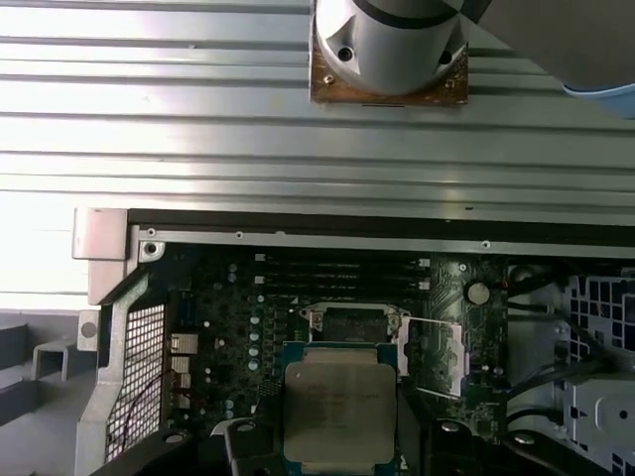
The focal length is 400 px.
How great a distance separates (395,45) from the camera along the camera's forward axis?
320mm

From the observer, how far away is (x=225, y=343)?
0.36m

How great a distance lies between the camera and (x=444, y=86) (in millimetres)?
391

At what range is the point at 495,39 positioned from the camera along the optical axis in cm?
40.4

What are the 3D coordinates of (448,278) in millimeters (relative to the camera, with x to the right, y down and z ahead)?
(124, 34, 366)

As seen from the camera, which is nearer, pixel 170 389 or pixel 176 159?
pixel 170 389

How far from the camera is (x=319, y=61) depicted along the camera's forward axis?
15.49 inches

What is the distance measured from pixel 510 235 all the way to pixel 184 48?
0.37 meters

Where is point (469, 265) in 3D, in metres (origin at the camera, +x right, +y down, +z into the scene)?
(0.144, 0.022, 0.367)

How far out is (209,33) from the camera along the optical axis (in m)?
0.41

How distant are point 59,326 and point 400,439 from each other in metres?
0.37

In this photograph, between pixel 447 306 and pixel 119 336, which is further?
pixel 447 306

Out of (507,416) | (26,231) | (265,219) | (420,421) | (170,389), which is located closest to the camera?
(420,421)

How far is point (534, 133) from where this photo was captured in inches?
15.72

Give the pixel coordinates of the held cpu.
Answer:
(340, 407)

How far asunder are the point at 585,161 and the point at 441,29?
21.5 centimetres

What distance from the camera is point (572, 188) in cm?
39.6

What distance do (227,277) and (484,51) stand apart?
347mm
